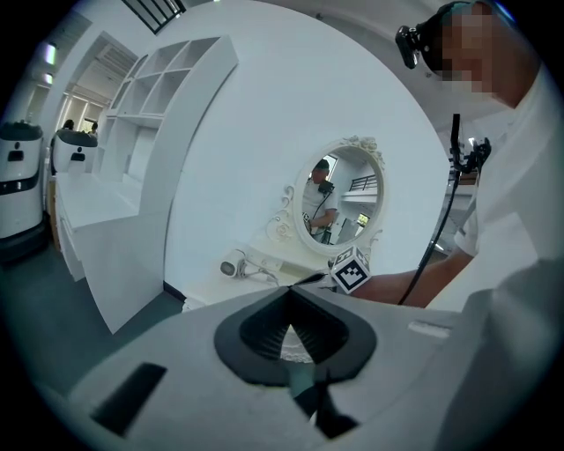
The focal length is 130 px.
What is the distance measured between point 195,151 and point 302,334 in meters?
1.001

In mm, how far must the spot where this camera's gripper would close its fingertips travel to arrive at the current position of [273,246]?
618

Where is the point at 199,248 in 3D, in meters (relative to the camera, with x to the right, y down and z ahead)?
(-0.575, 0.166, 0.801)

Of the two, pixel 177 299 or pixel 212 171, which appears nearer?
pixel 212 171

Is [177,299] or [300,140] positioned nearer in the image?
[300,140]

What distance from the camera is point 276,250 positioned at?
0.704 meters

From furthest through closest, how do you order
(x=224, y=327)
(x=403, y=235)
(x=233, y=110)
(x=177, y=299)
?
(x=177, y=299)
(x=403, y=235)
(x=233, y=110)
(x=224, y=327)

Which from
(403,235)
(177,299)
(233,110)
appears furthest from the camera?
(177,299)

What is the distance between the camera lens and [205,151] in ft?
2.257

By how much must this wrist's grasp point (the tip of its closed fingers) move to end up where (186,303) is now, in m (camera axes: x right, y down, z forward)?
(-0.350, 0.223, 0.250)

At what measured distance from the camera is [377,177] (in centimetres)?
68.9

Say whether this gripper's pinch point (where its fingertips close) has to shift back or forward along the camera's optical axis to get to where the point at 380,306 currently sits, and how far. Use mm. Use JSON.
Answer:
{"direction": "back", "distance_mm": 45}

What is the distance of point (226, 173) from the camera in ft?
2.335

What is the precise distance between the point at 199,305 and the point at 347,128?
3.474 ft

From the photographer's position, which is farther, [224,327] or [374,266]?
[374,266]

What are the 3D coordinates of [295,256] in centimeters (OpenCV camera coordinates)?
(6.0, 18.1, 72.6)

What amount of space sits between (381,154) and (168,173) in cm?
126.6

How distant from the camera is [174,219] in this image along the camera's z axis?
0.764 metres

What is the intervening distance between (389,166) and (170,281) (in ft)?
5.951

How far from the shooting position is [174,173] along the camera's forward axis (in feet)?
2.179

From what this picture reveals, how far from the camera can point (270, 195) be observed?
71.4cm

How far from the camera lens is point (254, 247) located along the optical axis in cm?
62.4

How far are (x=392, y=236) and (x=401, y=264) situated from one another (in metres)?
0.280

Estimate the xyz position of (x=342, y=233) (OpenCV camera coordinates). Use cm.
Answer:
(34.9, 5.8, 76.8)

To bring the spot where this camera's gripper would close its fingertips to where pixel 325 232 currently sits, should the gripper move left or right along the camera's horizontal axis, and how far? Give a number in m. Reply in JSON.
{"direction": "right", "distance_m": 0.234}

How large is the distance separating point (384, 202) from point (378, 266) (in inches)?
17.21

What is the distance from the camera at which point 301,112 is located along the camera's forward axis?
620mm
